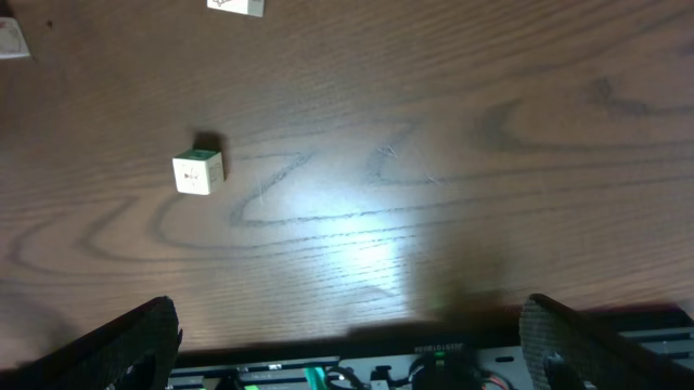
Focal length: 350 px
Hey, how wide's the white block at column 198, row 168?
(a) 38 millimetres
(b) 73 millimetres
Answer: (a)
